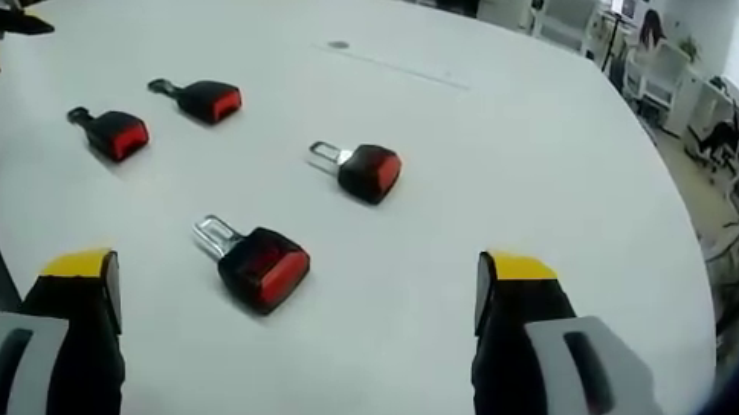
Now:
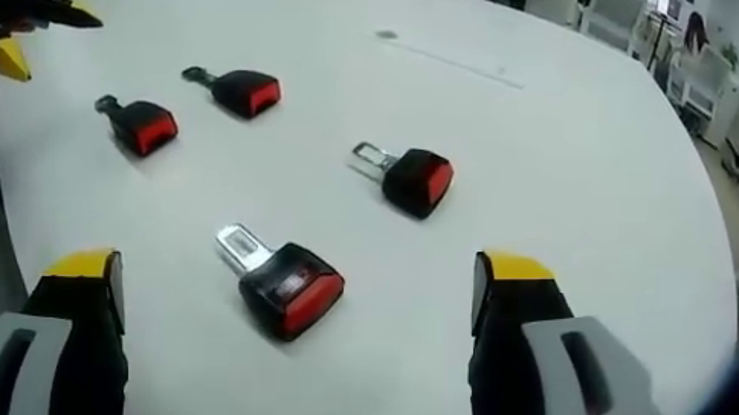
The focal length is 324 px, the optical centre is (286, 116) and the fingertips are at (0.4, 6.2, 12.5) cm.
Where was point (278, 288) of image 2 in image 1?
[252, 265]
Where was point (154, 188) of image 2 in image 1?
[131, 190]
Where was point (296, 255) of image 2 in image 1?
[266, 237]
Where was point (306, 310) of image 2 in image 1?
[279, 283]
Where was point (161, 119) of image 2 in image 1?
[133, 127]
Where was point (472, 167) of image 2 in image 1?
[422, 162]
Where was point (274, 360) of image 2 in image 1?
[252, 333]
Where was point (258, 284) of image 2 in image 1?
[235, 263]
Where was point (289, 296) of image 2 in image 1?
[263, 271]
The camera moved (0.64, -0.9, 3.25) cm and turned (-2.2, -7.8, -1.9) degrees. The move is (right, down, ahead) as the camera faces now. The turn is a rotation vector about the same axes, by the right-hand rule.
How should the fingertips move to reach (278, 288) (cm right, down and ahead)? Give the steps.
Same point in image 1: (252, 265)
Lens distortion: too large to triangulate
Depth ≈ 16.2 cm
Right of the camera ≈ -0.5 cm
Down from the camera ≈ 9.5 cm
Offset = (right, down, depth) − fingertips = (-0.5, 9.5, 16.2) − (0.4, 6.2, 12.5) = (-0.9, 3.3, 3.7) cm
Is that point where the fingertips would close? no
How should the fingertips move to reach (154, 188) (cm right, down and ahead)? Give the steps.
Same point in image 1: (131, 190)
Lens distortion: too large to triangulate
Depth ≈ 26.3 cm
Right of the camera ≈ -11.6 cm
Down from the camera ≈ 6.3 cm
Offset = (right, down, depth) − fingertips = (-11.6, 6.3, 26.3) − (0.4, 6.2, 12.5) = (-12.0, 0.1, 13.8) cm
Is that point where the fingertips would close? no
